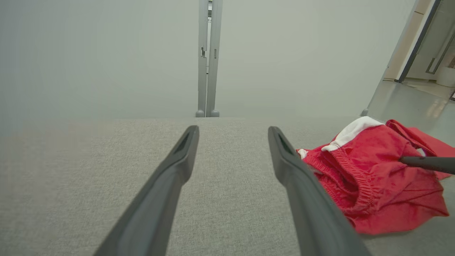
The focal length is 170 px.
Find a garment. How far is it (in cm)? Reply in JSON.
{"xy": [386, 193], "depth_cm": 21.1}
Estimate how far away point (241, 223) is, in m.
0.208
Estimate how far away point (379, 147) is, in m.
0.253
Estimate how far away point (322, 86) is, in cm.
87.7
